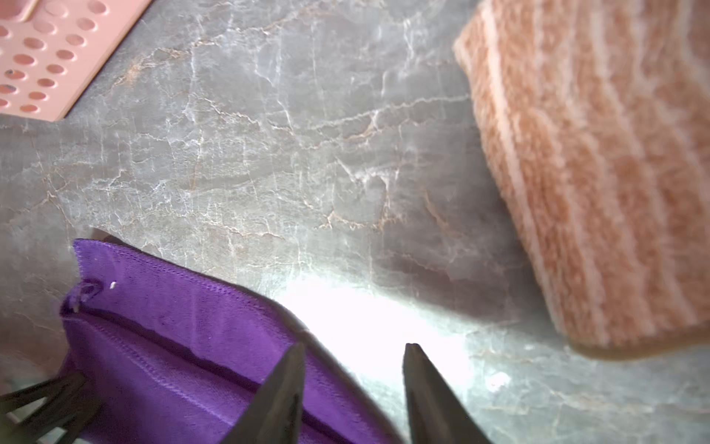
<question>Lateral offset direction of the brown striped cloth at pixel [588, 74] relative to the TCP: left or right?</question>
<answer>Right</answer>
<question>Forward distance along the gripper's pointing direction, fingertips to the brown striped cloth? Measure in cm.</question>
<answer>~4.5 cm</answer>
<question>For pointing straight at the brown striped cloth, is the needed shift up or down in the camera frame?</question>
<answer>Up</answer>
